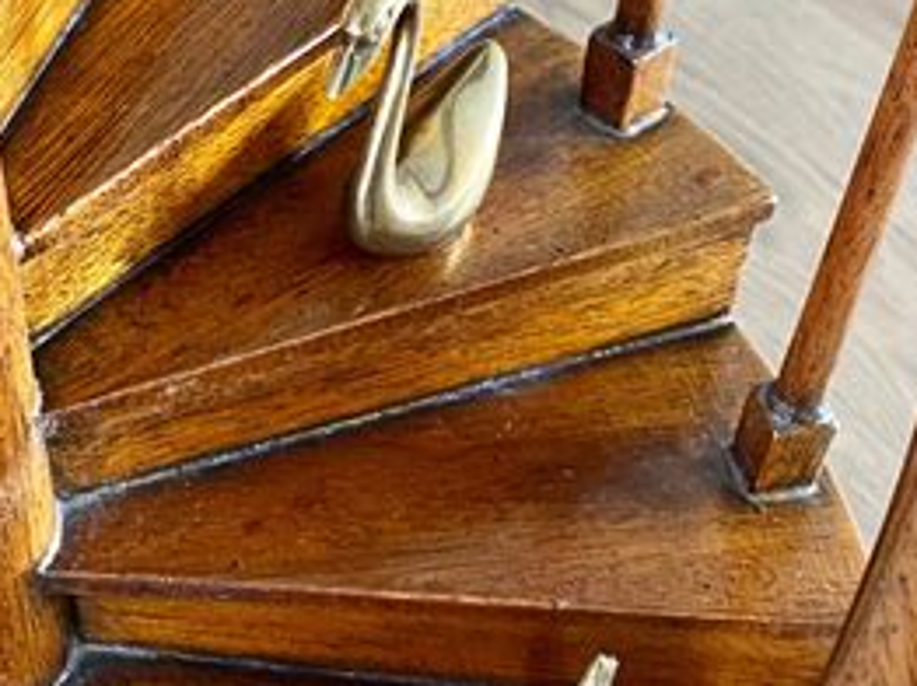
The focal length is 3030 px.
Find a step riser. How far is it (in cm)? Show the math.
Location: (467, 645)
Edges: (54, 582), (824, 673)
Apparent size = √((824 − 54)² + (673 − 582)²) = 775 px
True size ≈ 16.4 cm
Distance = focal length × true size / apparent size = 3030 × 16.4 / 775 = 64.1 cm
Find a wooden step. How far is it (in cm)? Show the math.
Location: (495, 544)
Edges: (54, 565), (852, 530)
Apparent size = √((852 − 54)² + (565 − 530)²) = 799 px
True size ≈ 16.9 cm
Distance = focal length × true size / apparent size = 3030 × 16.9 / 799 = 64.1 cm
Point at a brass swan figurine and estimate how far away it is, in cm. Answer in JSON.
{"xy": [435, 145], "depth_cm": 65.2}
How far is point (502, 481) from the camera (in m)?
0.655
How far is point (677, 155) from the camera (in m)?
0.678
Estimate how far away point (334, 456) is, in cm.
66.4
